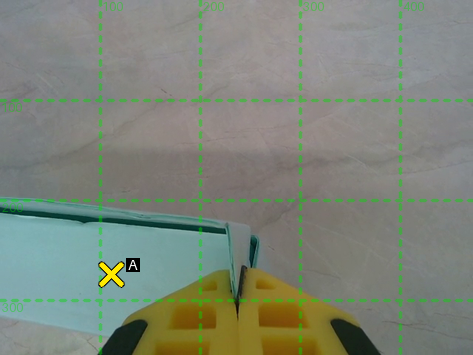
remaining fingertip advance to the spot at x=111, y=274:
0.7cm.
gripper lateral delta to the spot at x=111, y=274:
4.3cm to the left.
